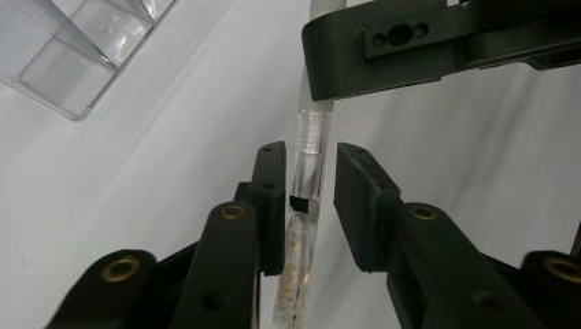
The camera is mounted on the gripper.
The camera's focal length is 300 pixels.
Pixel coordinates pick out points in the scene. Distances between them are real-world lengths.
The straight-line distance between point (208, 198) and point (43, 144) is 4.5 in.
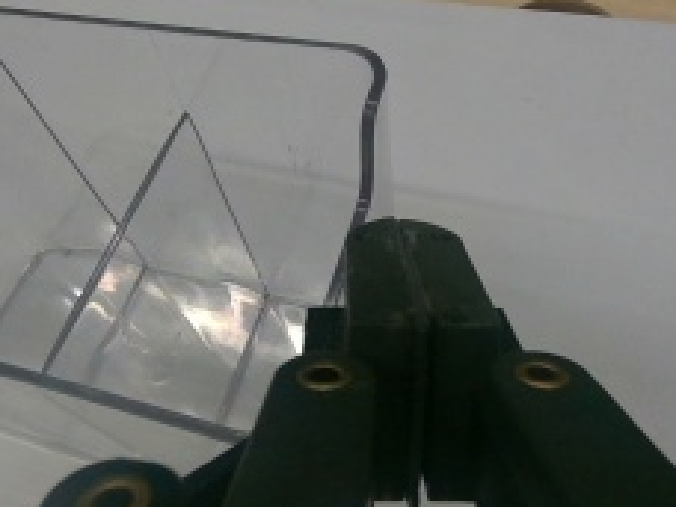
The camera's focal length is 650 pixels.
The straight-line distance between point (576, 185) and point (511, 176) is 0.8 in.
